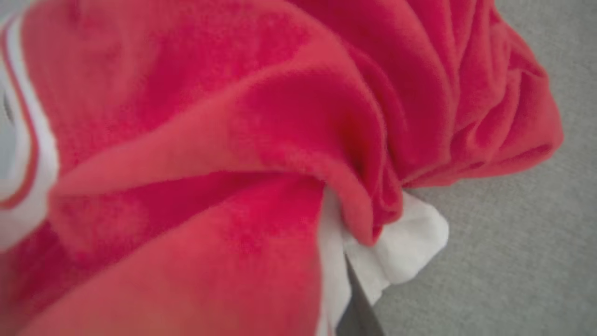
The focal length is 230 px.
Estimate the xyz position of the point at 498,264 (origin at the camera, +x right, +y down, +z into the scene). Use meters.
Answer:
(0.084, 0.044, 0.091)

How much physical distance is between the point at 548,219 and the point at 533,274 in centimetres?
2.5

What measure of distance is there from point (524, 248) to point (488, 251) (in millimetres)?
16

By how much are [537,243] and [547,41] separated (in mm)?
101

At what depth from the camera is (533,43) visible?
0.108 metres

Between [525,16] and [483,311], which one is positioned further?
[525,16]

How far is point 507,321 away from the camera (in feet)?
0.289

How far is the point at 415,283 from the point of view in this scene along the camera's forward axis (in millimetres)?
93

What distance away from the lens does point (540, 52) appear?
0.350 ft

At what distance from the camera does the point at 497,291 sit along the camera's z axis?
90 mm

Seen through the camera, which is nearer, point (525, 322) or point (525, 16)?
point (525, 322)

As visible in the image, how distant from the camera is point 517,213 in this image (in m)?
0.094

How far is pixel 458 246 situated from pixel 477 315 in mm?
29

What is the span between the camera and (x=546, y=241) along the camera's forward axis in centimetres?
9.1

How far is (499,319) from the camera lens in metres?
0.088

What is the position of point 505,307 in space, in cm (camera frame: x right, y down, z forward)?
(8.6, 6.1, 8.9)
